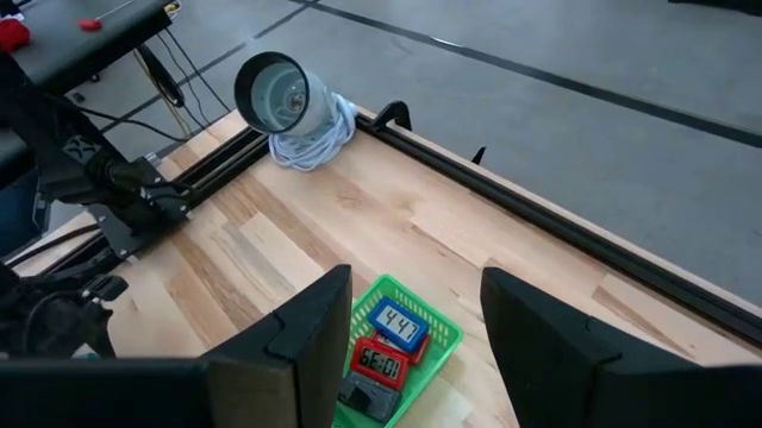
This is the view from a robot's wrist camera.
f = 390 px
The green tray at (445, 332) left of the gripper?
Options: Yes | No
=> No
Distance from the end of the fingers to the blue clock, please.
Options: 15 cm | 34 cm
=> 34 cm
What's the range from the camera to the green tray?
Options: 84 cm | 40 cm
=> 40 cm
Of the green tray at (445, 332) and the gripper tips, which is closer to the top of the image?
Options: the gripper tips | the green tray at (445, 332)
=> the gripper tips
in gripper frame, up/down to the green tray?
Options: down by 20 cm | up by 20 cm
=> down by 20 cm
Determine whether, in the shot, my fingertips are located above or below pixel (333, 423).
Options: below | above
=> above
